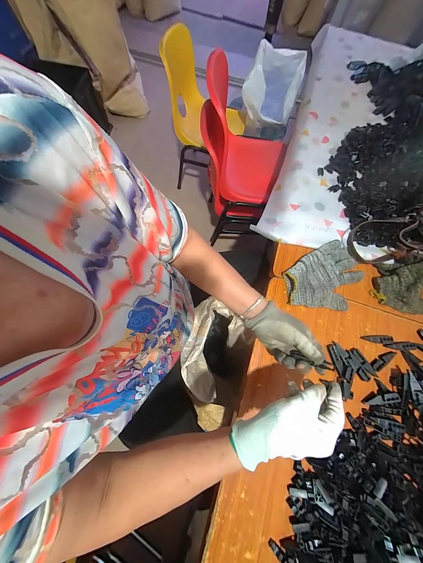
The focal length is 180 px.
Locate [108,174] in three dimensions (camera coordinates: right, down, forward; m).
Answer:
(-0.089, -0.093, 0.158)

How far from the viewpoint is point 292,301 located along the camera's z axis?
1.347 feet

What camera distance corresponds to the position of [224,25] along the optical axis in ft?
5.217

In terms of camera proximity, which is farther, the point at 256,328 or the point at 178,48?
the point at 178,48

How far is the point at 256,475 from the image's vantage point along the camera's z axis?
13.14 inches

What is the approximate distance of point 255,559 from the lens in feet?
0.977

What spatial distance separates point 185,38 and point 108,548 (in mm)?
1743

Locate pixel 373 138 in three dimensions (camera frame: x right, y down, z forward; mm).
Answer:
(505, -446, 565)

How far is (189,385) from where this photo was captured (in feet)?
1.473

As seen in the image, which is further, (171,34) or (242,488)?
(171,34)

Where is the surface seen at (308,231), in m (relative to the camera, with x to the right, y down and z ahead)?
(0.249, -0.129, 0.467)

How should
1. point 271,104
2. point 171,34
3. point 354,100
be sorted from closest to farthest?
1. point 354,100
2. point 171,34
3. point 271,104

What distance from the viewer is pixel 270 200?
545 mm

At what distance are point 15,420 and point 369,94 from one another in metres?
1.140

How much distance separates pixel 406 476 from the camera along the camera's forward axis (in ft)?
1.098

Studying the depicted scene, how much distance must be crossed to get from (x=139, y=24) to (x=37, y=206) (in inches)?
95.01

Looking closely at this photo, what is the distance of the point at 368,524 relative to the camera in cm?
29.1

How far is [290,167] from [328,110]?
272 millimetres

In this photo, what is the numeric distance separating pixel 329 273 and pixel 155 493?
1.615ft

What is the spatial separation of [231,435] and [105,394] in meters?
0.172

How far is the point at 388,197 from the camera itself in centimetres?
48.8

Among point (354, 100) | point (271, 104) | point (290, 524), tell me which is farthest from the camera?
point (271, 104)

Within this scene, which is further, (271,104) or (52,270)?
(271,104)
